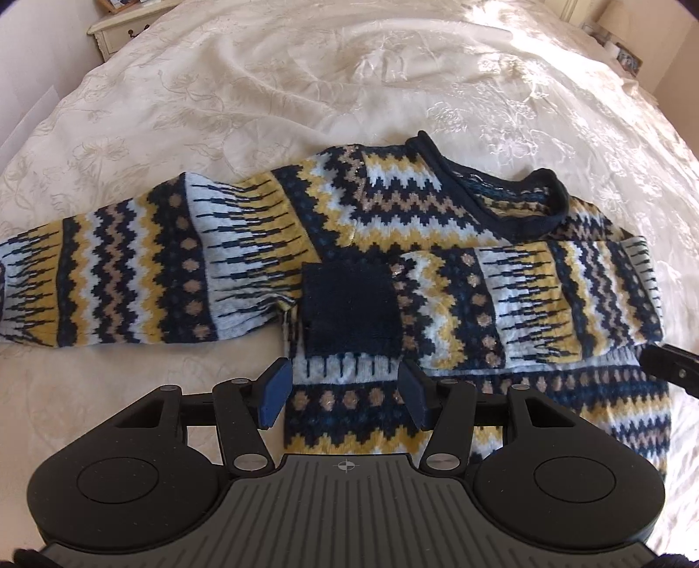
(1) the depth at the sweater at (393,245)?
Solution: About 26.4 cm
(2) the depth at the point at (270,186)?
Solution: About 26.6 cm
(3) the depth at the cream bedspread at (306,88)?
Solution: About 34.5 cm
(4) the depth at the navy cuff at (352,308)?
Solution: About 23.0 cm
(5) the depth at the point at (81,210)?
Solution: About 22.3 cm
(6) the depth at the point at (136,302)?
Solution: About 20.8 cm
